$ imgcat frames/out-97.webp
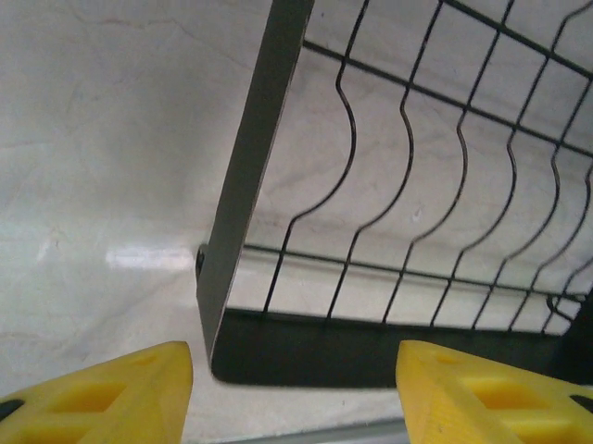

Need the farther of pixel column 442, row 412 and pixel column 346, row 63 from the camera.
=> Of the pair pixel column 442, row 412 and pixel column 346, row 63, the one farther out is pixel column 346, row 63.
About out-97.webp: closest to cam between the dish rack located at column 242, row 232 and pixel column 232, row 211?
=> Looking at the dish rack located at column 242, row 232 and pixel column 232, row 211, the camera sits closer to the dish rack located at column 242, row 232.
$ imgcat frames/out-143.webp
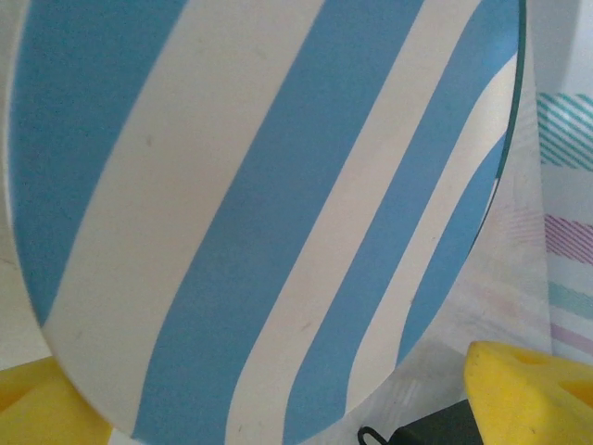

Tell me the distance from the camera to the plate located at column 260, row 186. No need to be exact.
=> The plate located at column 260, row 186 is at a depth of 10 cm.
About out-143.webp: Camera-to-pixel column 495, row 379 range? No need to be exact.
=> The z-distance from the camera to pixel column 495, row 379 is 8 cm.
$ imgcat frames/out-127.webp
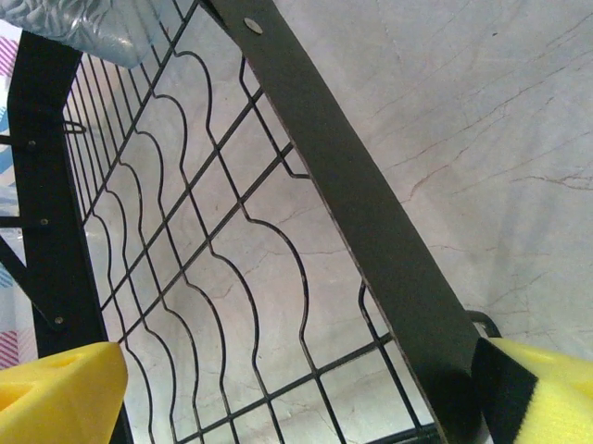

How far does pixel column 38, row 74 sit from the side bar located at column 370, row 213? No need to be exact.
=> The 3D distance between the side bar located at column 370, row 213 and pixel column 38, row 74 comes to 40 cm.
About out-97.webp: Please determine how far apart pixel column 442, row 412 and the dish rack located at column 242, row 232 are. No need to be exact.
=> The distance separating pixel column 442, row 412 and the dish rack located at column 242, row 232 is roughly 8 cm.
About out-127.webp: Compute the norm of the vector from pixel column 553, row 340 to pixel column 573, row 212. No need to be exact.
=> The 3D distance between pixel column 553, row 340 and pixel column 573, row 212 comes to 4 cm.
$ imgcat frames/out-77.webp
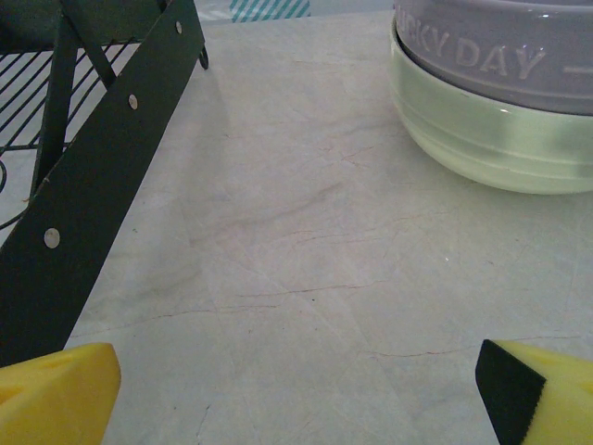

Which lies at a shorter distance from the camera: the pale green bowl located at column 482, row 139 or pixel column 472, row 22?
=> Measured from the camera, the closer of the pale green bowl located at column 482, row 139 and pixel column 472, row 22 is pixel column 472, row 22.
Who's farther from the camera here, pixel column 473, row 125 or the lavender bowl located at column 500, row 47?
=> Between pixel column 473, row 125 and the lavender bowl located at column 500, row 47, the object deeper in the scene is pixel column 473, row 125.
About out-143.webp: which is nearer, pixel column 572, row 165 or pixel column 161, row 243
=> Between pixel column 572, row 165 and pixel column 161, row 243, the one that comes first in depth is pixel column 161, row 243.
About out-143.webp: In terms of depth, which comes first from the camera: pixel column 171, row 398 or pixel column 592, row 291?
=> Between pixel column 171, row 398 and pixel column 592, row 291, the one closer to the camera is pixel column 171, row 398.
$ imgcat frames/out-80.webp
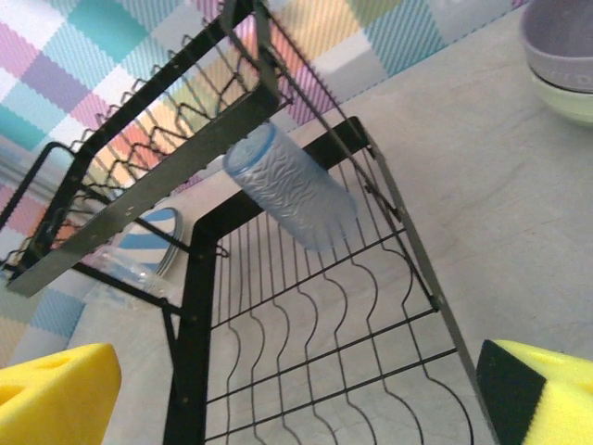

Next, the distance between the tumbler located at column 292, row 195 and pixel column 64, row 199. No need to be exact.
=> The vector from the tumbler located at column 292, row 195 to pixel column 64, row 199 has a length of 23 cm.
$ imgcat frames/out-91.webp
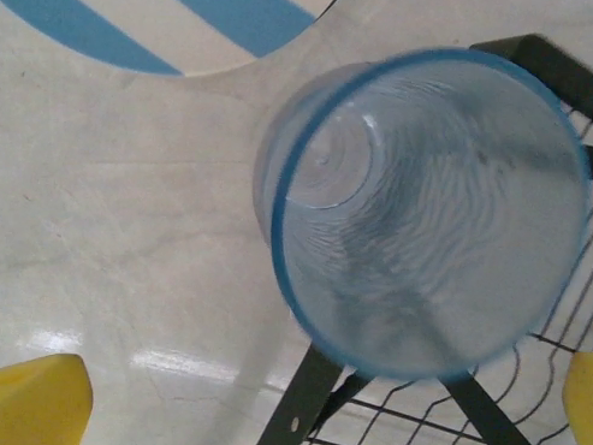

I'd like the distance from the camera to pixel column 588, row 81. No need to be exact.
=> Pixel column 588, row 81 appears at a camera distance of 25 cm.
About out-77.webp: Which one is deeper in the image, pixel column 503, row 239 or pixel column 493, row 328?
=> Comparing pixel column 493, row 328 with pixel column 503, row 239, the object at greater depth is pixel column 503, row 239.
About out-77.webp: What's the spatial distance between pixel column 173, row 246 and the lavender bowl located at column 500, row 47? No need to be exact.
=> A string stretched from pixel column 173, row 246 to the lavender bowl located at column 500, row 47 would measure 18 cm.
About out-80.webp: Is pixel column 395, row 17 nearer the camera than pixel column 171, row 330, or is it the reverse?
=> When pixel column 395, row 17 and pixel column 171, row 330 are compared by distance to the camera, the closer is pixel column 171, row 330.
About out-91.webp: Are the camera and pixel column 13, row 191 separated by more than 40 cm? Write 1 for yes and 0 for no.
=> 0
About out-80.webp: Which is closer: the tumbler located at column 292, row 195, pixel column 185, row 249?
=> Comparing the tumbler located at column 292, row 195 with pixel column 185, row 249, the nearer to the camera is the tumbler located at column 292, row 195.
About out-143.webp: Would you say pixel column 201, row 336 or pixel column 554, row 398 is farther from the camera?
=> Of the pair pixel column 201, row 336 and pixel column 554, row 398, the one farther out is pixel column 201, row 336.
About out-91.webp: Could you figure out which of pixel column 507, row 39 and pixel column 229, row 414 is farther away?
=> Of pixel column 507, row 39 and pixel column 229, row 414, the camera is farther from pixel column 229, row 414.
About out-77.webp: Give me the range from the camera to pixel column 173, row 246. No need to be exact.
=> Pixel column 173, row 246 sits 21 cm from the camera.
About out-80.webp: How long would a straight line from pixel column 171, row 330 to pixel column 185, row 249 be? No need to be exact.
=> Pixel column 185, row 249 lies at a distance from pixel column 171, row 330 of about 12 cm.
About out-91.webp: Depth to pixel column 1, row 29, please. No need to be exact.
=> The range from the camera to pixel column 1, row 29 is 25 cm.
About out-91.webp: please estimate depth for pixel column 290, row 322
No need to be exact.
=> Pixel column 290, row 322 sits 33 cm from the camera.
